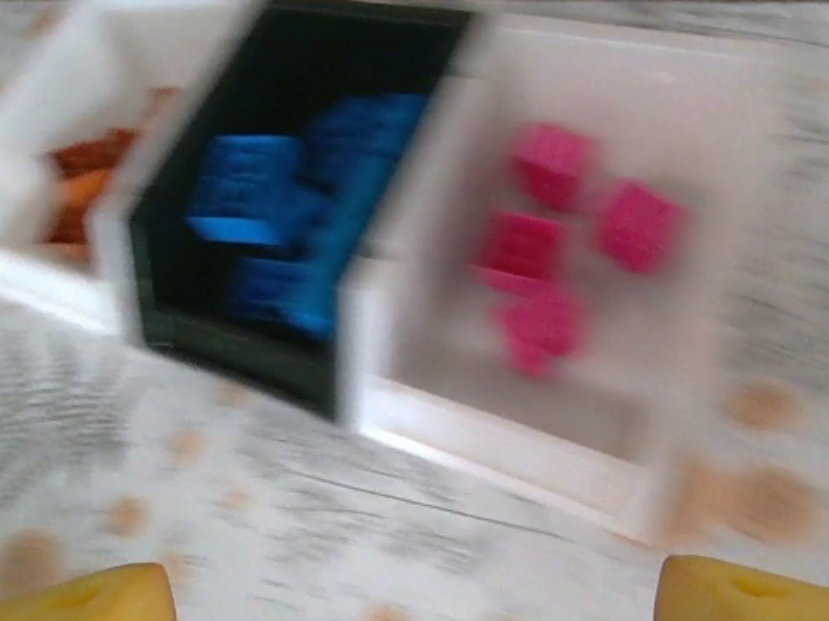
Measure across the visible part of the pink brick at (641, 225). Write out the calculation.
Real span ≈ 3.3 cm
Edge pixels: (620, 264), (658, 195)
Span in pixels = sqrt((658 - 620)^2 + (264 - 195)^2) = 79 px
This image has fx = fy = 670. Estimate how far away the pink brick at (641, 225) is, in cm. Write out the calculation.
Depth = focal length * real span / span in pixels = 670 * 3.3 / 79 = 28.0 cm
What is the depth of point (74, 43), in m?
0.366
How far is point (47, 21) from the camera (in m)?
0.507
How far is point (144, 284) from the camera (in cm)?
29.9
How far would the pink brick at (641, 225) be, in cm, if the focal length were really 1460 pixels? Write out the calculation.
Depth = focal length * real span / span in pixels = 1460 * 3.3 / 79 = 61.0 cm
